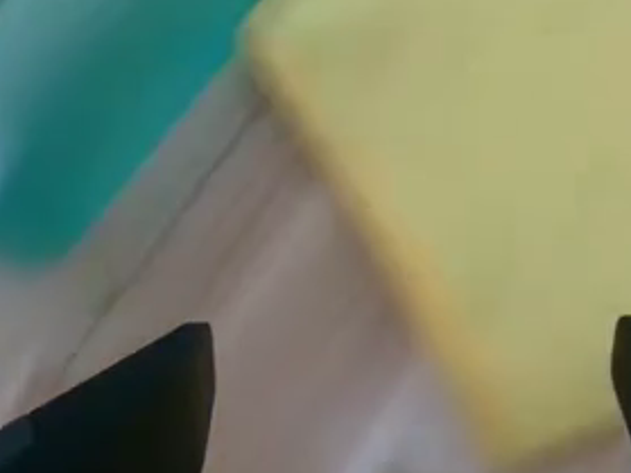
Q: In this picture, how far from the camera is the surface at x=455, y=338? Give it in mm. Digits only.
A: 162
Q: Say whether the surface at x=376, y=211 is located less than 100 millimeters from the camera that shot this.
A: no
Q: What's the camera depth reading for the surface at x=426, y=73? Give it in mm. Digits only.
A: 190
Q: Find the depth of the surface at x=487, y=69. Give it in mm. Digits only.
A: 186
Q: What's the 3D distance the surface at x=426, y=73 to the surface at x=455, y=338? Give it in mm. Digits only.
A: 71
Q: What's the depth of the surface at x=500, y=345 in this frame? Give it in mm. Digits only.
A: 158
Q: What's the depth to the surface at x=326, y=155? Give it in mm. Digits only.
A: 191
